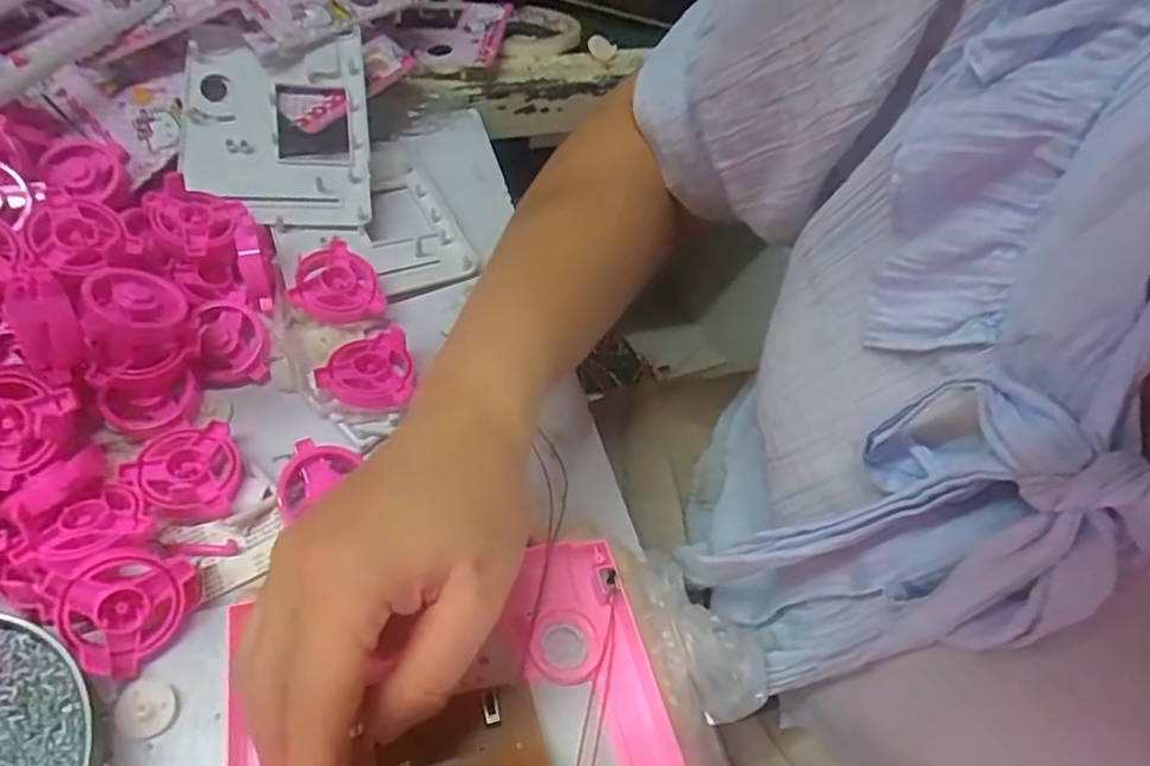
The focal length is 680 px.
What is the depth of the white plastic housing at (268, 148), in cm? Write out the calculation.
Endpoints: (347, 31), (346, 228)
True size ~ 13.1 cm
Apparent size = sqrt((347 - 346)**2 + (228 - 31)**2) = 197 px
Distance from the camera = focal length * true size / apparent size = 680 * 13.1 / 197 = 45.2 cm
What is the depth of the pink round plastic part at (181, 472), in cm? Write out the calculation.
Endpoints: (118, 472), (243, 472)
True size ~ 6.3 cm
Apparent size = 243 - 118 = 125 px
Distance from the camera = focal length * true size / apparent size = 680 * 6.3 / 125 = 34.3 cm
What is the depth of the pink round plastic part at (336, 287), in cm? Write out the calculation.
Endpoints: (286, 293), (385, 294)
True size ~ 6.0 cm
Apparent size = sqrt((385 - 286)**2 + (294 - 293)**2) = 99 px
Distance from the camera = focal length * true size / apparent size = 680 * 6.0 / 99 = 41.2 cm
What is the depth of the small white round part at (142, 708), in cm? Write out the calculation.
Endpoints: (114, 708), (179, 708)
True size ~ 2.8 cm
Apparent size = 179 - 114 = 65 px
Distance from the camera = focal length * true size / apparent size = 680 * 2.8 / 65 = 29.3 cm
